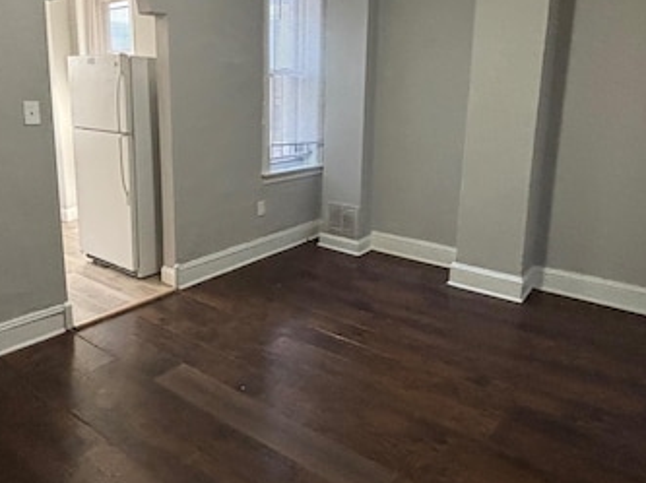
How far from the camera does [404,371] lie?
2648 mm

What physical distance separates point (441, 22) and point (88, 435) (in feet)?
11.3

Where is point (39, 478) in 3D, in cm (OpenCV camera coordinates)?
(-101, 82, 188)

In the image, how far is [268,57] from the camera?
3847 millimetres

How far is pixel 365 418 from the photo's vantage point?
229 cm

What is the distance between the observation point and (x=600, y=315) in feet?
11.0

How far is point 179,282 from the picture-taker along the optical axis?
3516 millimetres

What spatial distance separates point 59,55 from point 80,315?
9.14 ft

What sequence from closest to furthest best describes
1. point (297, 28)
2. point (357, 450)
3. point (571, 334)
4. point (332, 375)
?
point (357, 450) < point (332, 375) < point (571, 334) < point (297, 28)

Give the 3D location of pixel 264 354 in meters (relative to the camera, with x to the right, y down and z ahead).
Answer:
(-0.31, 0.57, 2.76)

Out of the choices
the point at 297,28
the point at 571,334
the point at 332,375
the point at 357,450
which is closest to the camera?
the point at 357,450

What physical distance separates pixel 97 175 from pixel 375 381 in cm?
240

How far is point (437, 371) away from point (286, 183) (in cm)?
214

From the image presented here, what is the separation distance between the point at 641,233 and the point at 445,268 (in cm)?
135

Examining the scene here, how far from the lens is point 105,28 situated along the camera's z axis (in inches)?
183

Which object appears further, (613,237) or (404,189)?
(404,189)

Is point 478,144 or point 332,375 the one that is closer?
point 332,375

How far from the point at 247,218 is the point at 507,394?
2.25m

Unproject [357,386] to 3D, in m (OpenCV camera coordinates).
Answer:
(0.16, 0.67, 2.51)

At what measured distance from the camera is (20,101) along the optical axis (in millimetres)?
2470

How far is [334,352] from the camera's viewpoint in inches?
111

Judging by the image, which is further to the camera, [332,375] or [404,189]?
[404,189]

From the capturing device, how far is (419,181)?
4.16 m
